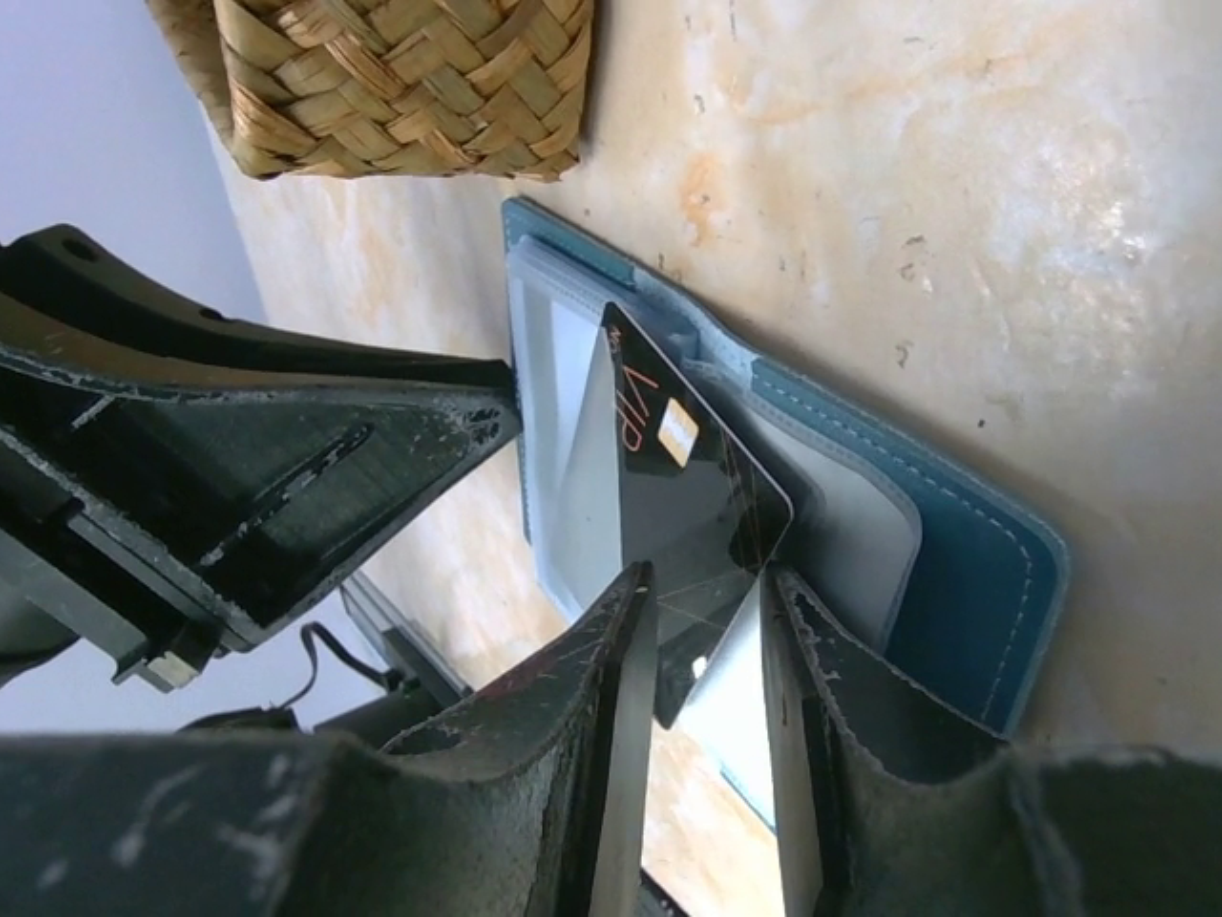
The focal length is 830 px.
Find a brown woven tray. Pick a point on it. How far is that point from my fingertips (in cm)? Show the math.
Where the fingertips would meet: at (711, 578), depth ≈ 14.9 cm
Brown woven tray: at (348, 86), depth ≈ 12.6 cm
Forward = object depth - fingertip depth = 12.6 - 14.9 = -2.3 cm
Right of the fingertips ≈ -5.5 cm
Down from the fingertips ≈ -7.8 cm
Total distance = √(forward² + right² + down²) = √((-2.3)² + (-5.5)² + (-7.8)²) = 9.8 cm
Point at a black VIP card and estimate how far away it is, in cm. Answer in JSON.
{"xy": [707, 514], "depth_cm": 14.6}
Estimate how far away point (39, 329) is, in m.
0.170
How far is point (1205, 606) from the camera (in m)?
0.090
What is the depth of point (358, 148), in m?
0.136
